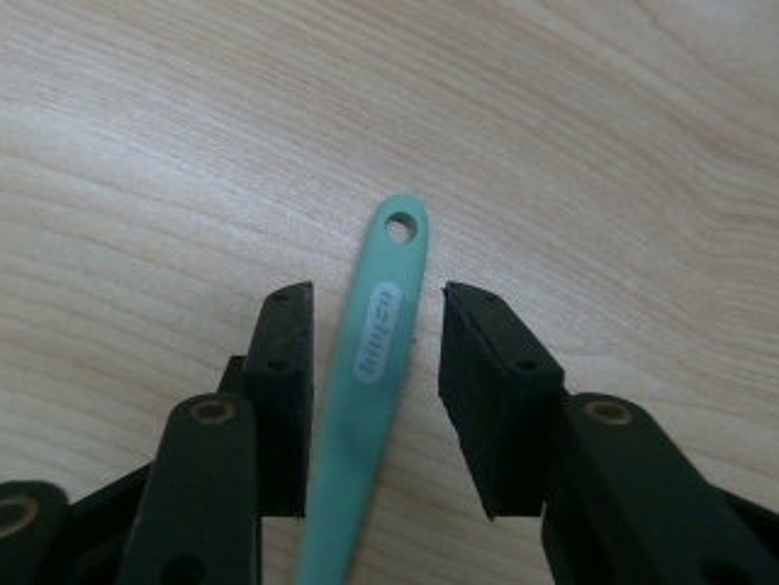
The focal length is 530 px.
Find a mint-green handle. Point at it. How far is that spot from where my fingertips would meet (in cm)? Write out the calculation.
Where the fingertips would meet: pixel (376, 322), depth ≈ 11.2 cm
Mint-green handle: pixel (368, 361), depth ≈ 13.1 cm
Forward = object depth - fingertip depth = 13.1 - 11.2 = 1.9 cm
Right of the fingertips ≈ 0.0 cm
Down from the fingertips ≈ 1.1 cm
Distance = √(forward² + right² + down²) = √(1.9² + 0.0² + 1.1²) = 2.2 cm
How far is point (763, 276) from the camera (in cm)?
14.0
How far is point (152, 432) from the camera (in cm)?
13.1
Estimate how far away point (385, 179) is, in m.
0.14
